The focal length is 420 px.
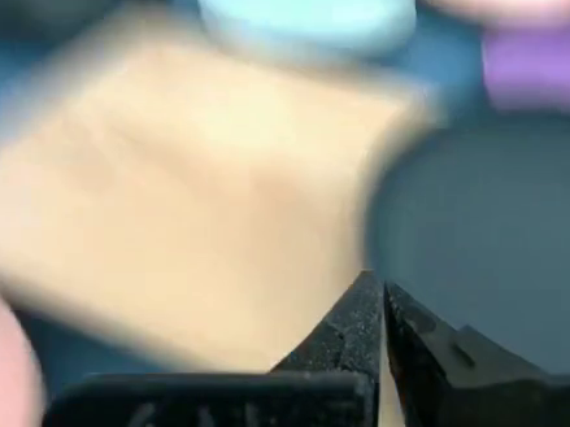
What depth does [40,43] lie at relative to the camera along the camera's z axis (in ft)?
1.343

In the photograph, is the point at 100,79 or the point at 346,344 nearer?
the point at 346,344

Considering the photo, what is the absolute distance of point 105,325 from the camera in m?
0.181

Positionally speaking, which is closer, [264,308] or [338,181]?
[264,308]

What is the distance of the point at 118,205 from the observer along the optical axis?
225 mm

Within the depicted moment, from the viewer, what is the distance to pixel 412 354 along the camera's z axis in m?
0.074

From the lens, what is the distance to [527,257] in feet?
0.573

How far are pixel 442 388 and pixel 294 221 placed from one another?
0.513 ft

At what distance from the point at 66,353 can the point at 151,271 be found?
6.7 centimetres

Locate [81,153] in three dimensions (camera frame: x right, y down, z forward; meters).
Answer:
(-0.113, -0.033, 0.250)

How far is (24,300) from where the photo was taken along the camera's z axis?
198 millimetres

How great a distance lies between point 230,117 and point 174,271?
0.112 m

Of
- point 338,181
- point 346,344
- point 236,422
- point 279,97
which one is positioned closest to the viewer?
point 236,422

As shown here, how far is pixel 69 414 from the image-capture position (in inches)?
1.56

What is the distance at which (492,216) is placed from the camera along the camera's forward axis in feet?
0.611

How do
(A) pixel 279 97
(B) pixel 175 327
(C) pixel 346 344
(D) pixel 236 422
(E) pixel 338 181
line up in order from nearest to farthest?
(D) pixel 236 422
(C) pixel 346 344
(B) pixel 175 327
(E) pixel 338 181
(A) pixel 279 97

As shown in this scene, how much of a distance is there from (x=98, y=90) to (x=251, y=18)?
187 millimetres

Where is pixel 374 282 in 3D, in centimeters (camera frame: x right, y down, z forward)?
(2.1, 1.6, 9.7)

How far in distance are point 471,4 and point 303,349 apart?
482 millimetres

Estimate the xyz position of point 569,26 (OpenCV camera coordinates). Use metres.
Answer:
(0.287, -0.190, 0.392)

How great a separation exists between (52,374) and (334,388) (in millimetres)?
217

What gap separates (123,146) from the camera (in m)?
0.253

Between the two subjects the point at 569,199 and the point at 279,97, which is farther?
the point at 279,97
